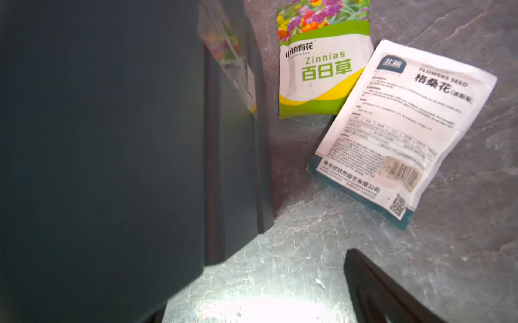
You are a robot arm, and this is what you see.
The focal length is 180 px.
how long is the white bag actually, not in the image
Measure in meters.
0.170 m
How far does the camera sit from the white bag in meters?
0.183 m
